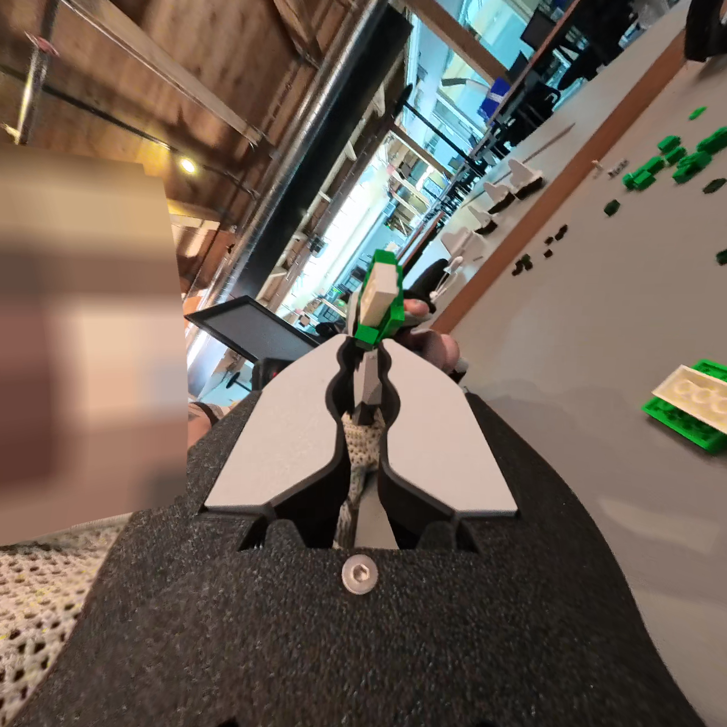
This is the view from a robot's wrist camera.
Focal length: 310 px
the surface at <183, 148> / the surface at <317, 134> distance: 6.4 feet
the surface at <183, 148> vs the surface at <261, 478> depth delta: 11.1 feet
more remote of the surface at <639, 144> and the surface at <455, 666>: the surface at <639, 144>
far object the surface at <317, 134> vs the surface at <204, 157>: the surface at <317, 134>
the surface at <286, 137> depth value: 13.5 feet
